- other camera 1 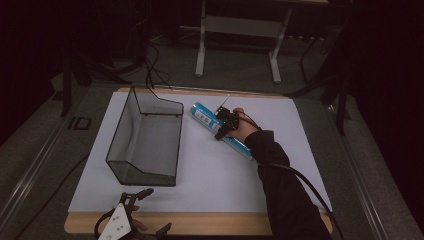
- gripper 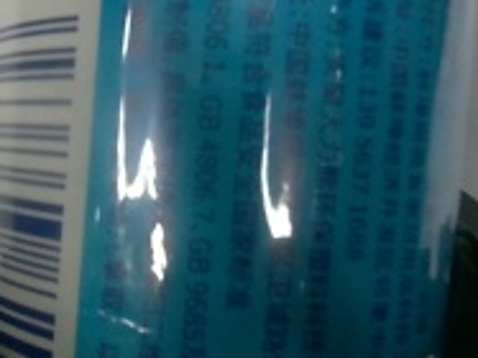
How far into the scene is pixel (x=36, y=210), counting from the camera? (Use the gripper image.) The depth of pixel (x=36, y=210) is 0.055 m.
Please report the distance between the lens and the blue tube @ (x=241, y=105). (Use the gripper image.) The distance between the lens and the blue tube @ (x=241, y=105) is 0.052 m.
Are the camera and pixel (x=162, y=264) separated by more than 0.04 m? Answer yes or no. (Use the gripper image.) Yes.
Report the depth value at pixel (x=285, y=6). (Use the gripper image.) The camera's distance to pixel (x=285, y=6) comes out to 0.052 m.
